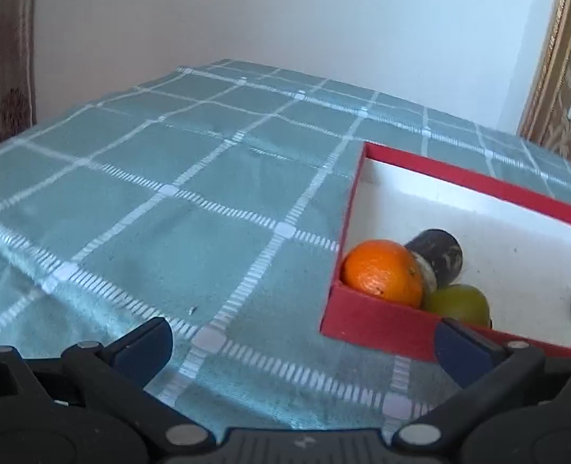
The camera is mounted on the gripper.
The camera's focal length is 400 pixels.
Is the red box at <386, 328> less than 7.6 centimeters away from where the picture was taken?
No.

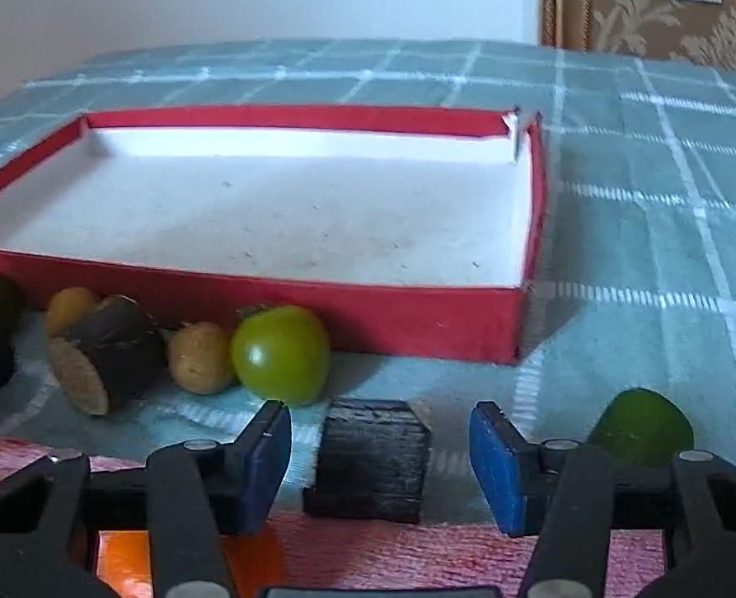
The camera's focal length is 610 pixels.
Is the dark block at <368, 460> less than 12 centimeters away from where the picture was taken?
No.

